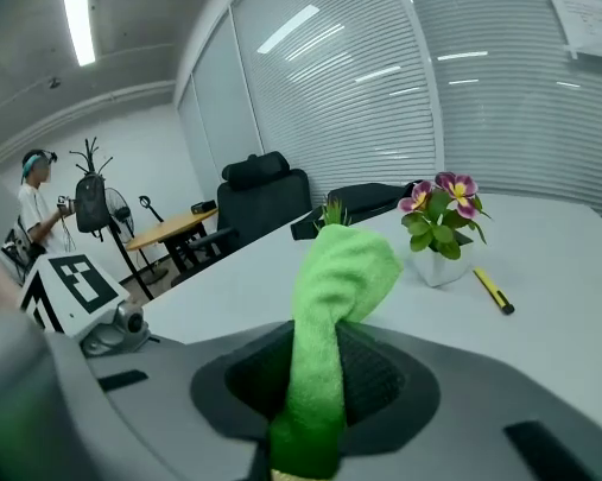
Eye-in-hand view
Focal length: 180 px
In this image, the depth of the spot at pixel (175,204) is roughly 2690 millimetres.
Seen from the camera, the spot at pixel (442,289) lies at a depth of 204 millimetres.
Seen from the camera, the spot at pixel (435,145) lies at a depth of 493 millimetres.
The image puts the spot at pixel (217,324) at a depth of 263 millimetres.
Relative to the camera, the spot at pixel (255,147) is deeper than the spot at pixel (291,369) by 1148 millimetres.
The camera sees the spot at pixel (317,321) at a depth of 95 millimetres.
